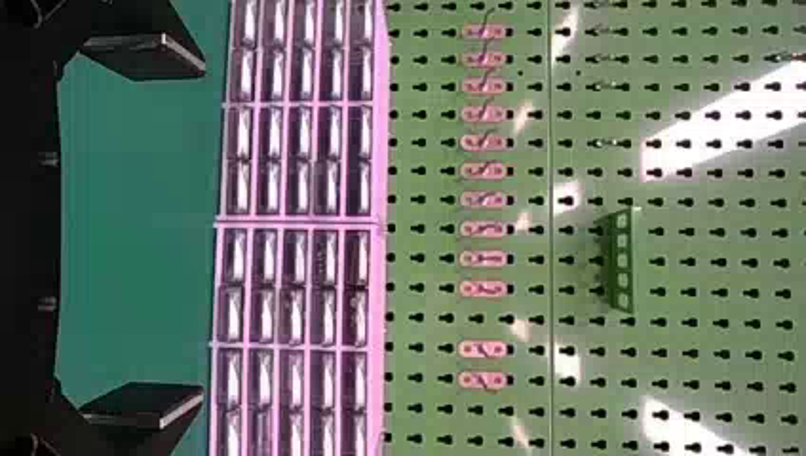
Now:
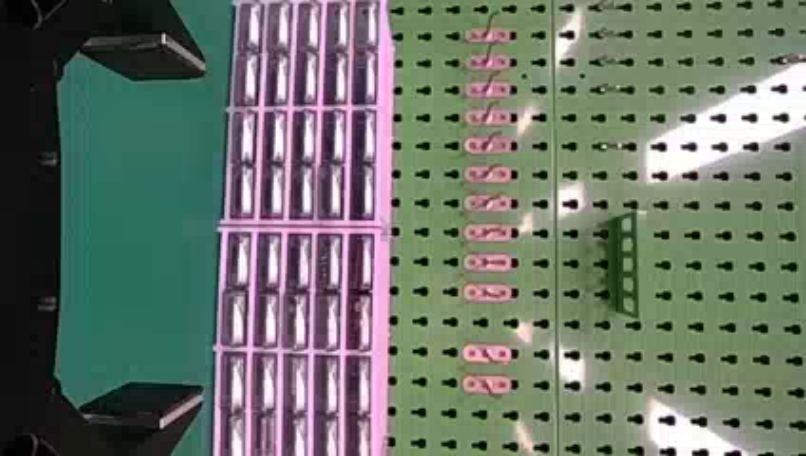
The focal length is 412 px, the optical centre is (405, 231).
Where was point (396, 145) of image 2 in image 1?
[392, 141]
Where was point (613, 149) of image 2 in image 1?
[608, 145]
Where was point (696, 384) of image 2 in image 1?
[690, 379]
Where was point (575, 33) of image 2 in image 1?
[570, 30]
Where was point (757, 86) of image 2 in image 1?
[751, 84]
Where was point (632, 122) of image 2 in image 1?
[627, 119]
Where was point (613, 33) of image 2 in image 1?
[608, 30]
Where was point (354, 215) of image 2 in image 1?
[350, 211]
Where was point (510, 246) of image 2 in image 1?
[506, 242]
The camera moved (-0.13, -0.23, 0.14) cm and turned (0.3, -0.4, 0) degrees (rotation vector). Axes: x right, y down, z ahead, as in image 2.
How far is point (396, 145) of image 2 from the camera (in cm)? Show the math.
In image 1: (392, 141)
Lens distortion: small
Corrected for the turn = (392, 141) rotated by (-0.3, 0.4, 0) degrees = (395, 143)
Parallax in y = 143 - 145 = -2 px, too small to triangulate
Estimated depth ≈ 74.0 cm
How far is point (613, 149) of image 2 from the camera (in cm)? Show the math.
In image 1: (608, 145)
Lens distortion: small
Corrected for the turn = (608, 145) rotated by (-0.3, 0.4, 0) degrees = (611, 147)
Parallax in x = 611 - 613 = -2 px, too small to triangulate
Estimated depth ≈ 69.7 cm
